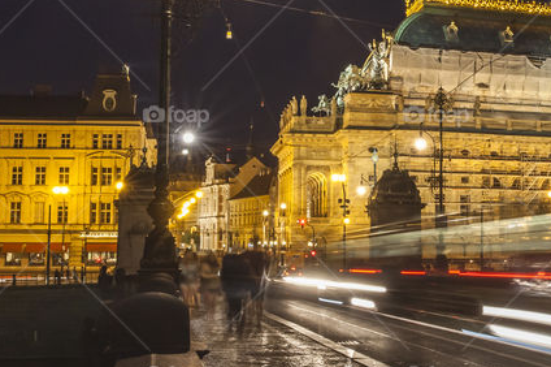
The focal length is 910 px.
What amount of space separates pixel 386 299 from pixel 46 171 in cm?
4647

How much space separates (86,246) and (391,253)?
33102mm

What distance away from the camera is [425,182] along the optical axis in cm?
7765

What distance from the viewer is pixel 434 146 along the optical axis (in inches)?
2836

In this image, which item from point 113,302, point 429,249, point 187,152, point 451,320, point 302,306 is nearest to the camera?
point 113,302

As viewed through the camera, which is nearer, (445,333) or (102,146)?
(445,333)

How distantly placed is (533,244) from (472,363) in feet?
115

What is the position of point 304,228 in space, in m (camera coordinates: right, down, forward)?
(2.57, 3.84, 78.85)

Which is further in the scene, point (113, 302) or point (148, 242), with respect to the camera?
point (148, 242)

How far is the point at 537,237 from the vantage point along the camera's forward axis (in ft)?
156

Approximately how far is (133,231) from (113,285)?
1.99 meters

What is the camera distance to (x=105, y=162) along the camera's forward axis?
7255 centimetres

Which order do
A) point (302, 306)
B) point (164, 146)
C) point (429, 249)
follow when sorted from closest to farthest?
point (164, 146), point (302, 306), point (429, 249)

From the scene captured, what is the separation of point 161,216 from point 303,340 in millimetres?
3385

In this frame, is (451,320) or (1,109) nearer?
(451,320)

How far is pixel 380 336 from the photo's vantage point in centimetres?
1840

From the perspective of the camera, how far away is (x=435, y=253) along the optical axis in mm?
42013

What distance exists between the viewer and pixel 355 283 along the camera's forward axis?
34.0 meters

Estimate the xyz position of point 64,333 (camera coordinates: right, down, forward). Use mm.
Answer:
(-7716, 5550, 35743)

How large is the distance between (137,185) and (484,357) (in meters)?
16.0

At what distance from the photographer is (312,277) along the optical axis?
139ft

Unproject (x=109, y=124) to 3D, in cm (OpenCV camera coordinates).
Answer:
(-1258, -460, 7290)

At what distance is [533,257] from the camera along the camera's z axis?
46.3 metres
